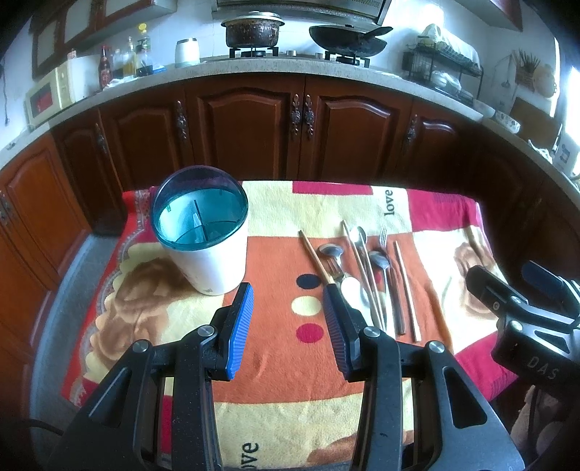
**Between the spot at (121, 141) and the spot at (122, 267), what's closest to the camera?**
The spot at (122, 267)

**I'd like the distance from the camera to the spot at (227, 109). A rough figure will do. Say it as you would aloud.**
Six hundred thirty-seven millimetres

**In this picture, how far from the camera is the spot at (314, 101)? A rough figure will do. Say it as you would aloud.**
Six hundred thirty-three millimetres

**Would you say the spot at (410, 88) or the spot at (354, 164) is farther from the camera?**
The spot at (354, 164)

